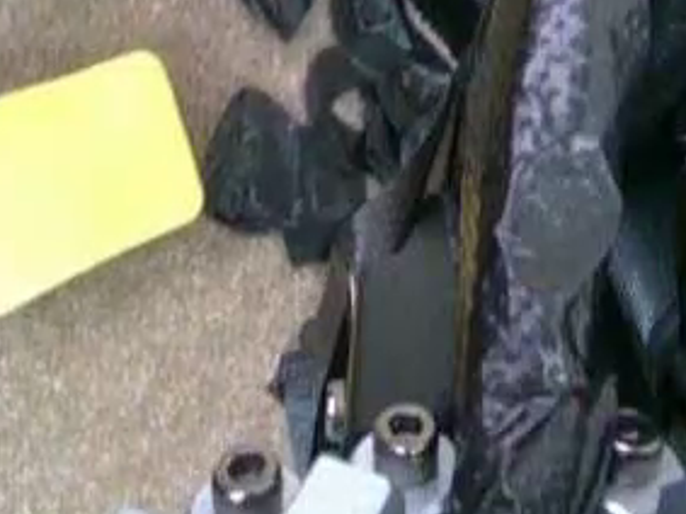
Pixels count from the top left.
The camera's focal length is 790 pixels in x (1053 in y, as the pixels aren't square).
Is point 413,461 more than 40 mm from where the picture was taken? Answer yes or no.

Yes.

So is point 44,37 further from the camera than 200 mm, would you say? Answer yes or no.

Yes.

please estimate depth for point 226,124
In millimeters, please. Number only.

429

Guess how far point 153,122 is from the lens. In millimeters, please. Number only.

388

What depth would a depth sensor at the camera report for point 71,90? In millimeters, please. Number only.

367

Estimate the camera's range to point 95,372. In millimeters, please. Number only.

392

